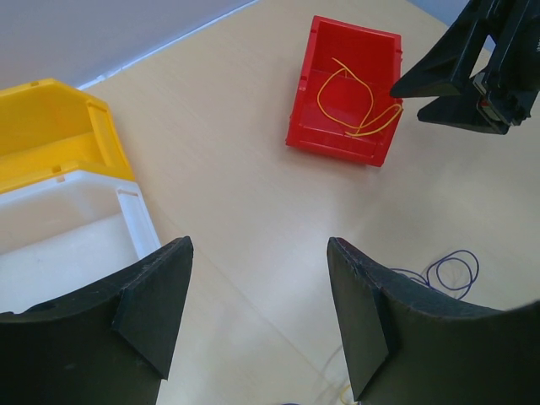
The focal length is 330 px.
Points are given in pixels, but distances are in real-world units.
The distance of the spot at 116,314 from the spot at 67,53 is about 43.7 cm.
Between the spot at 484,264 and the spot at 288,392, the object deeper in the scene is the spot at 484,264.
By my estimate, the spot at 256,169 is 40.6 cm from the camera.
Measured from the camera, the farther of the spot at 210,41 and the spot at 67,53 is the spot at 210,41.
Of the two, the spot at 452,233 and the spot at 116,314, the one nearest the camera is the spot at 116,314.
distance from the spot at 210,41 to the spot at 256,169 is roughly 24.0 cm
